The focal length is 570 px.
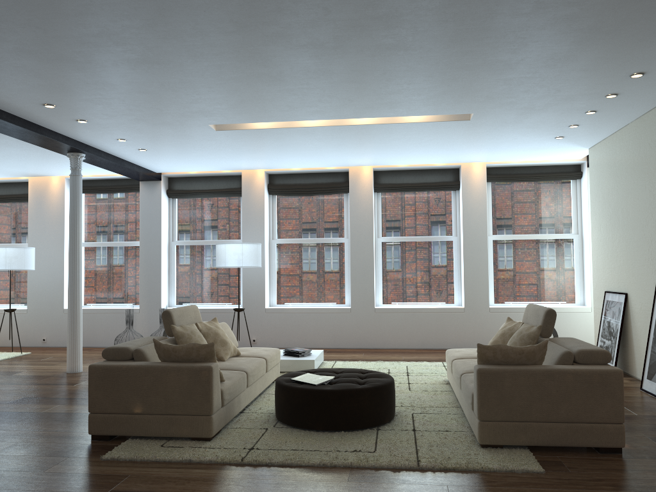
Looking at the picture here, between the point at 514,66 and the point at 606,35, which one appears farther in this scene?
the point at 514,66

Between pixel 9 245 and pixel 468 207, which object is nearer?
pixel 468 207

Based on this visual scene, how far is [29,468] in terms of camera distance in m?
3.79

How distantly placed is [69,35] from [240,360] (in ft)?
11.0

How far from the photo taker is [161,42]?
13.8ft

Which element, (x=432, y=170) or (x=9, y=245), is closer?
(x=432, y=170)

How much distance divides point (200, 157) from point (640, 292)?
20.0ft

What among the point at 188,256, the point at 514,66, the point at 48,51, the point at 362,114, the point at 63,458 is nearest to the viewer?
the point at 63,458

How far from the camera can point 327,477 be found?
11.7ft

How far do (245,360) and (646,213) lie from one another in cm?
466

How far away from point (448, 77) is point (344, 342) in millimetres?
5399

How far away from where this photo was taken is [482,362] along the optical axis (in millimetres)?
4219

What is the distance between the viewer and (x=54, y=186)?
1012 cm

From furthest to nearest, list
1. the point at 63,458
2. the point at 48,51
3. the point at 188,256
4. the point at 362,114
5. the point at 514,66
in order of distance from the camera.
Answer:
the point at 188,256 > the point at 362,114 > the point at 514,66 > the point at 48,51 > the point at 63,458

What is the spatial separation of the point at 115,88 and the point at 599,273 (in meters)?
6.48

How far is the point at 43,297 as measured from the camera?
10057 millimetres

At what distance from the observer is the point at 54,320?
1002cm

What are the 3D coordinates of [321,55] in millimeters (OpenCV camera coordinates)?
(-48, -1504, 4484)

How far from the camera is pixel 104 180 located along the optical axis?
10.3m

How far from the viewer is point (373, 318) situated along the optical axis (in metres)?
9.36

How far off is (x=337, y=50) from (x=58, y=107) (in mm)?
3168

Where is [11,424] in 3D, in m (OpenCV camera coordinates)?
(-2.73, 1.54, 4.91)

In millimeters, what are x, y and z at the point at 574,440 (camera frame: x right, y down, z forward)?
(1720, 1357, 3966)
